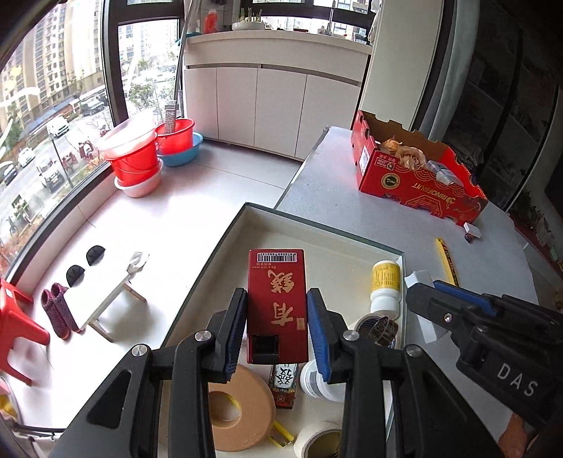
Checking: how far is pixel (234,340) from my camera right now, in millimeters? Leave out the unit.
81

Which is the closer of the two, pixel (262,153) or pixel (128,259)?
pixel (128,259)

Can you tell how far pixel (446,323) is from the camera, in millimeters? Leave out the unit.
81

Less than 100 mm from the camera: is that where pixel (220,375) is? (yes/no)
yes

